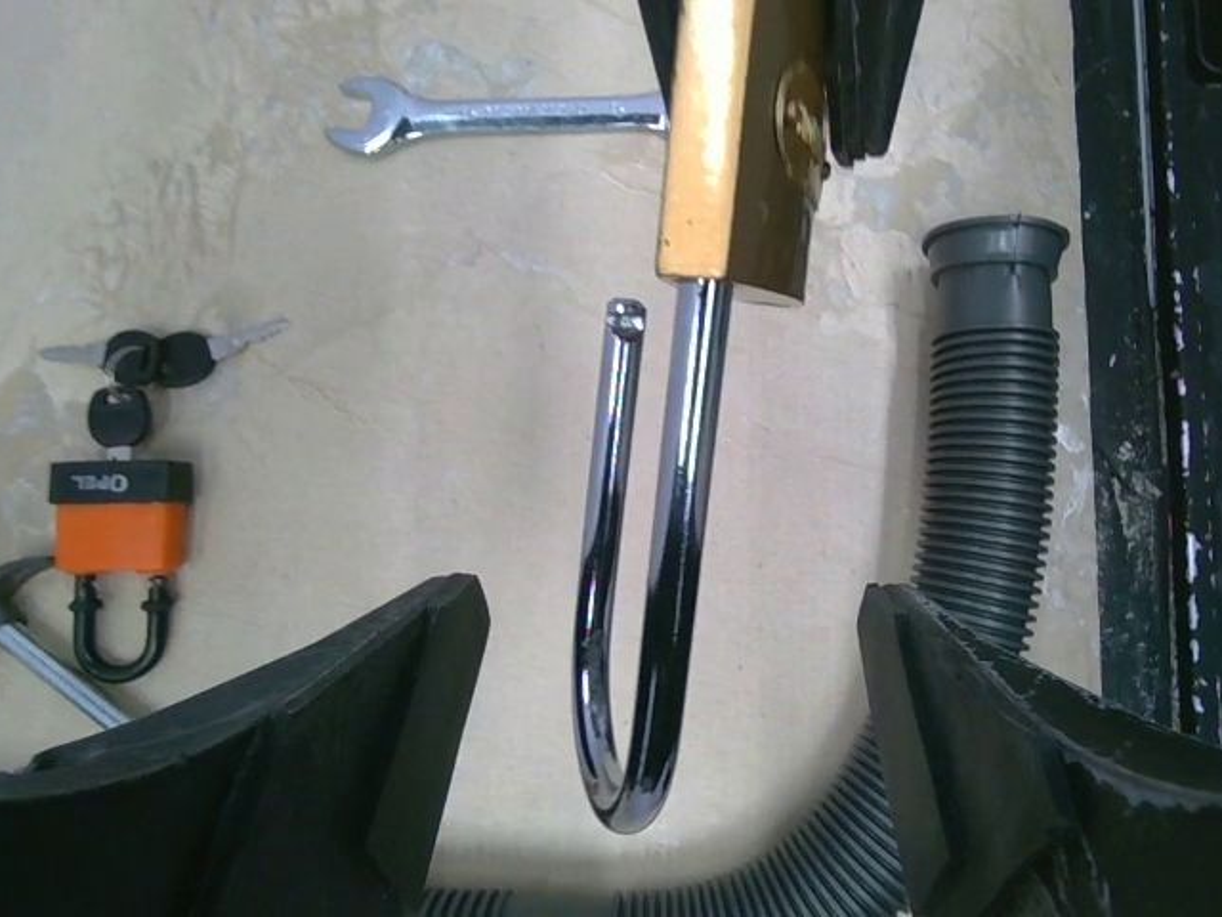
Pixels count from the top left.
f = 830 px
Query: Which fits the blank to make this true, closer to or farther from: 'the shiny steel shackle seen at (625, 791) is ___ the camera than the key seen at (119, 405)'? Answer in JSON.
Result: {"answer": "closer to"}
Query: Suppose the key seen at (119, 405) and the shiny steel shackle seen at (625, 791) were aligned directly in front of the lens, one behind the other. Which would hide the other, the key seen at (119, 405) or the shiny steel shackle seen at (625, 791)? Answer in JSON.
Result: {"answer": "the shiny steel shackle"}
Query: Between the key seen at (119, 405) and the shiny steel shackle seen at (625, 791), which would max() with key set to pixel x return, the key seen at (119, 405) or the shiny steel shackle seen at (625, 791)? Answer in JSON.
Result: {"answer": "the shiny steel shackle"}
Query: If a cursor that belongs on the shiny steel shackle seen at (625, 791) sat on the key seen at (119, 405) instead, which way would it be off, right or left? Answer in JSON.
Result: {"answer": "left"}
